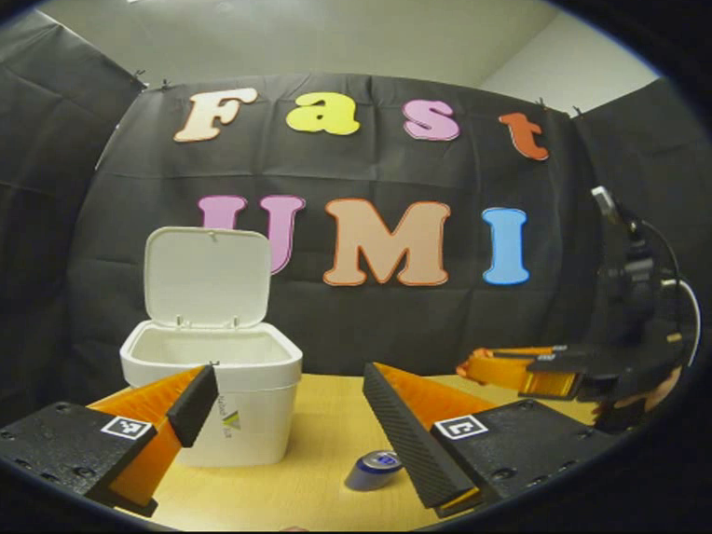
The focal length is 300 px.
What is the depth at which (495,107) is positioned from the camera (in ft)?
2.62

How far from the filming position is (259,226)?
0.77 m

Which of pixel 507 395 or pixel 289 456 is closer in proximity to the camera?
pixel 289 456

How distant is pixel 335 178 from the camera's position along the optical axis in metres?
0.77

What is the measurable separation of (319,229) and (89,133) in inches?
35.26

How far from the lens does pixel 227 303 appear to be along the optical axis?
0.42 metres

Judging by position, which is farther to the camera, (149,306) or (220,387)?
(149,306)

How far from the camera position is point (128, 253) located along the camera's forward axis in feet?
2.29

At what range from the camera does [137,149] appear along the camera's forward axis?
716 millimetres

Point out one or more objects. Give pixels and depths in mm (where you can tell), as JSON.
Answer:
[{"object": "blue pop can", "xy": [376, 469]}, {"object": "white bin", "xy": [257, 411], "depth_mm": 293}, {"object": "wooden table", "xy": [313, 471], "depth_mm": 361}]

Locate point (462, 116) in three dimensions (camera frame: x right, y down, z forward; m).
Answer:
(0.381, -0.540, 0.808)

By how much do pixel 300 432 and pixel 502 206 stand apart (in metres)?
0.81

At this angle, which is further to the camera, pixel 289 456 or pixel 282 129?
pixel 282 129

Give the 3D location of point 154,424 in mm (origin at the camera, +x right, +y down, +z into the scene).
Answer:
(-64, 64, 69)

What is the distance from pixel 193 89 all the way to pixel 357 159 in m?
0.71

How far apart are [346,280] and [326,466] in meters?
0.53

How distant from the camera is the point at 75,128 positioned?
0.50 m

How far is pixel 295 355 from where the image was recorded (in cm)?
32.0
